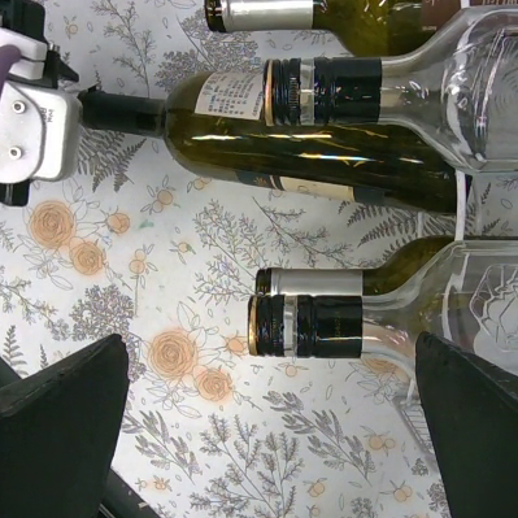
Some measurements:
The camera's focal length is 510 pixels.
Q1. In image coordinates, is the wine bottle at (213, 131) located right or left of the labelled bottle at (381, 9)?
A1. Left

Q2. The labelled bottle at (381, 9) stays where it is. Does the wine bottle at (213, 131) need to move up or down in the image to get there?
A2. Up

